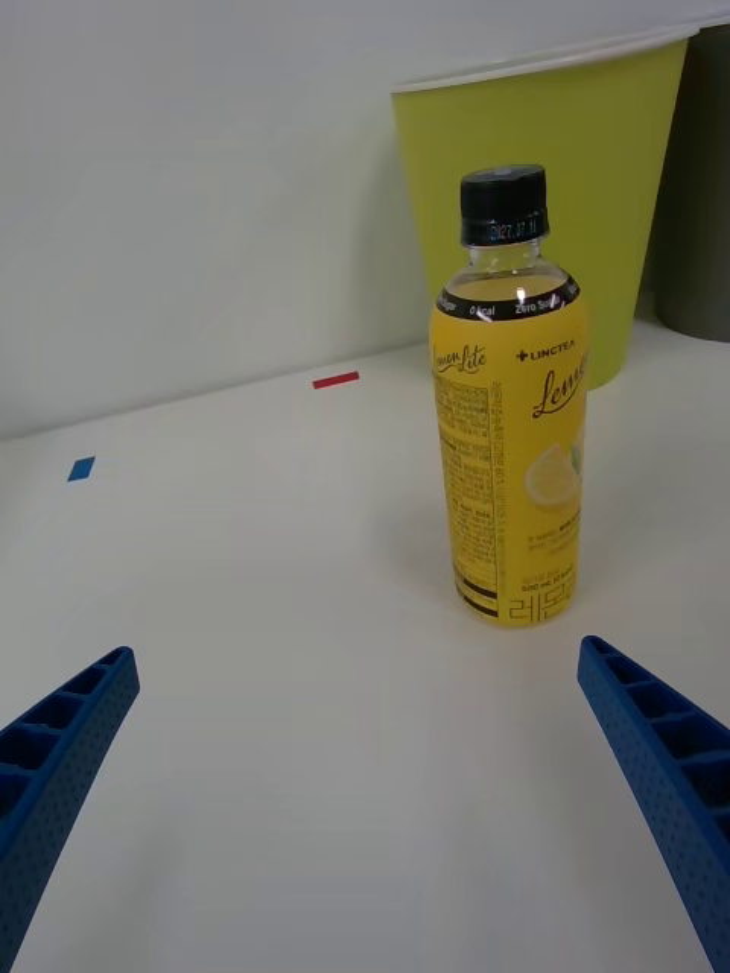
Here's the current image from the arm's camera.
The span of the bottle from edge to edge is 6.0 cm.
At full length, the bottle measures close to 20.7 cm.
